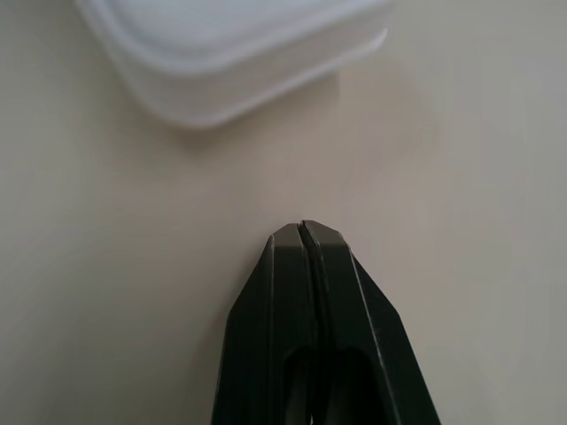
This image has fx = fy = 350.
1. how far between the spot at pixel x=275, y=17 and the spot at pixel x=266, y=17
I need it in cm. Just the number.
0.2
2. Let me check the distance from the spot at pixel x=308, y=283 to the spot at pixel x=277, y=25. I need it in cm. Just the number.
5.3
3. Checking: how far is the spot at pixel x=376, y=307 from the spot at pixel x=337, y=240 (cm)? Just the number.
1.8
4. the depth at the spot at pixel x=266, y=17 (cm)? Just the number.
7.2
5. Depth to the spot at pixel x=308, y=283, please. I need it in cm. Just the number.
6.7
6. Give me the depth of the spot at pixel x=337, y=240. I need it in cm. Just the number.
7.6
7. How far back from the lens is the spot at pixel x=275, y=17 (cm)? Just the number.
7.2
